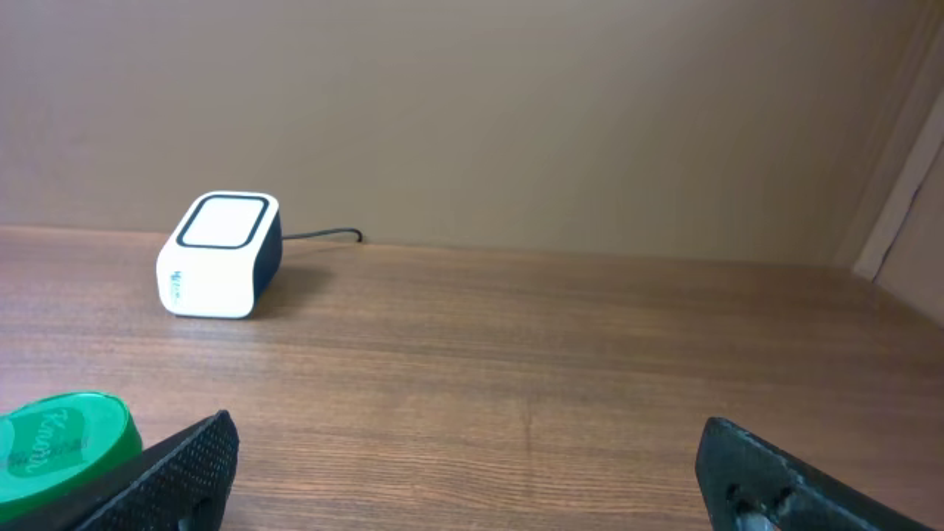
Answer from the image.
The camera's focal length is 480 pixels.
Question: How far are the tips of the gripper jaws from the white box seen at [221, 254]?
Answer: It measures 418 mm.

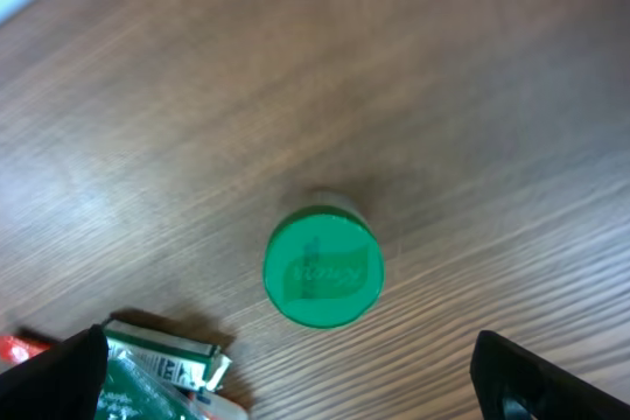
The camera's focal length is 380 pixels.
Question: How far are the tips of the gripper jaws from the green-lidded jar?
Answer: It measures 104 mm.

